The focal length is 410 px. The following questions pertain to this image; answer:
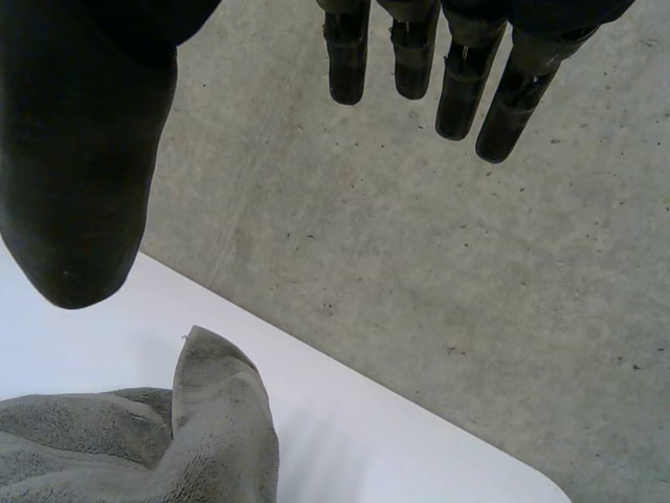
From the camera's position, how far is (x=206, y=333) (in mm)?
421

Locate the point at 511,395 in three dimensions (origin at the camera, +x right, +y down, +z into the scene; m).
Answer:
(0.275, 0.226, 0.627)

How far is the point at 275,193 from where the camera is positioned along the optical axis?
0.680 m

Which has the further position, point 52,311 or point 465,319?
point 465,319

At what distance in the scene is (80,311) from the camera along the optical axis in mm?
519

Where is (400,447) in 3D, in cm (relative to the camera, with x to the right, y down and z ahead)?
(9.2, 26.7, 54.8)

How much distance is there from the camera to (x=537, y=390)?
2.023 feet

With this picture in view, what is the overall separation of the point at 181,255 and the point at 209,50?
35.0cm

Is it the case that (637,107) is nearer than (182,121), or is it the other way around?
(637,107)

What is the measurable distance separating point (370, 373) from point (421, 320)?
0.407 feet

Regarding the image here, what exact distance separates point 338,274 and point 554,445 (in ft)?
1.376

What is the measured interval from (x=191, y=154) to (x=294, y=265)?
26.4cm

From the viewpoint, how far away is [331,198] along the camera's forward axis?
658 mm

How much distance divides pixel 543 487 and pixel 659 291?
32.3 cm

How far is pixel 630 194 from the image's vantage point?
55.5 cm

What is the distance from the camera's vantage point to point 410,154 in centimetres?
62.0

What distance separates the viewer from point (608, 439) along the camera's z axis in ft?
1.970

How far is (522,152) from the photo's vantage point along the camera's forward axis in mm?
581

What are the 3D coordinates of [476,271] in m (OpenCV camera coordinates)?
(0.218, 0.036, 0.618)

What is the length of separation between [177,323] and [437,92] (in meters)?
0.502
